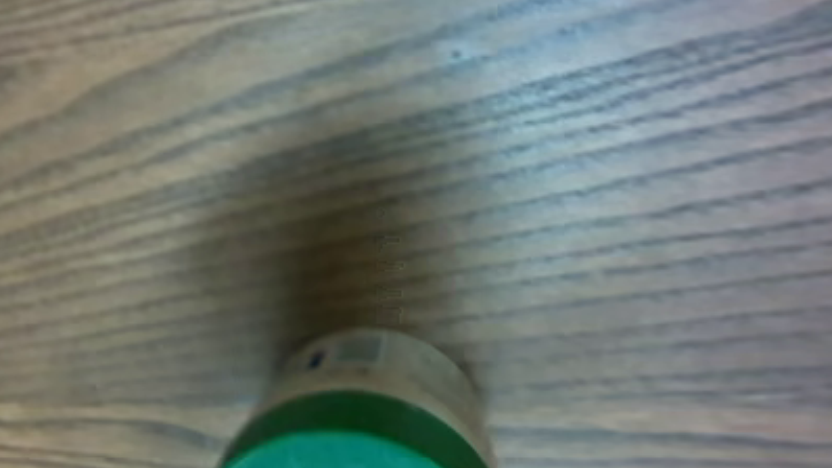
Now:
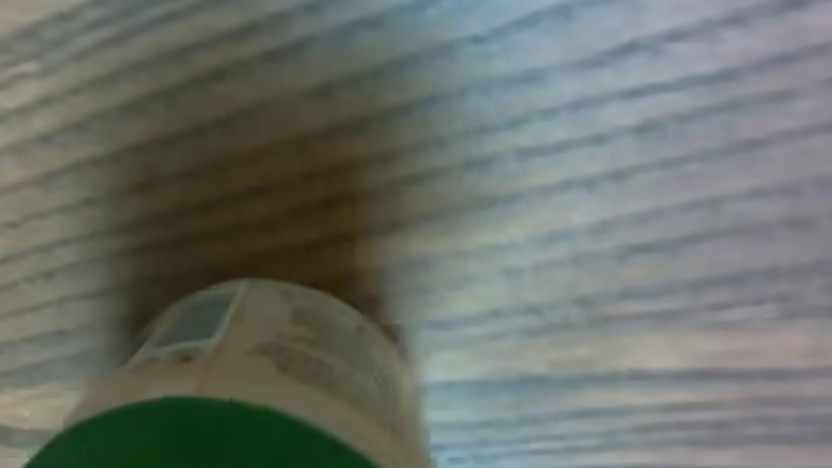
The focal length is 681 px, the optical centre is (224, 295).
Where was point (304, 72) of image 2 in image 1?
[454, 204]
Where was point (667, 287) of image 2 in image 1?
[708, 374]
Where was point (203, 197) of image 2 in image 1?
[373, 281]
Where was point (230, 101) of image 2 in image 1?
[400, 218]
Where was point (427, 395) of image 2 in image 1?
[524, 437]
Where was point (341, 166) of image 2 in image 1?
[475, 269]
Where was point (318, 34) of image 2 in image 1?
[467, 180]
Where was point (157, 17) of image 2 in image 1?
[355, 159]
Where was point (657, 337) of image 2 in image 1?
[700, 409]
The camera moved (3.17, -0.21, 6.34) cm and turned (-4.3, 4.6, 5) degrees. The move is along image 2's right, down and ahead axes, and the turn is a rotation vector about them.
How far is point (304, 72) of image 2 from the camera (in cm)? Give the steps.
In image 1: (454, 204)
Lens distortion: small
Corrected for the turn = (454, 204) rotated by (4.3, -4.6, -5) degrees = (386, 137)
Parallax in x = 386 - 304 = 82 px
Pixels from centre = 386 - 224 = 162 px
Depth = (focal length · move right - pixels from centre · move ahead) / parallax = (681 · 3.17 - 162 · 6.34) / 82 = (2158.77 - 1027.08) / 82 = 1131.69 / 82 = 13.8 cm
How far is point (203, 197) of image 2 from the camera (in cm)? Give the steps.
In image 1: (373, 281)
Lens distortion: small
Corrected for the turn = (373, 281) rotated by (4.3, -4.6, -5) degrees = (313, 220)
Parallax in x = 313 - 203 = 110 px
Pixels from centre = 313 - 224 = 89 px
Depth = (focal length · move right - pixels from centre · move ahead) / parallax = (681 · 3.17 - 89 · 6.34) / 110 = (2158.77 - 564.26) / 110 = 1594.51 / 110 = 14.5 cm
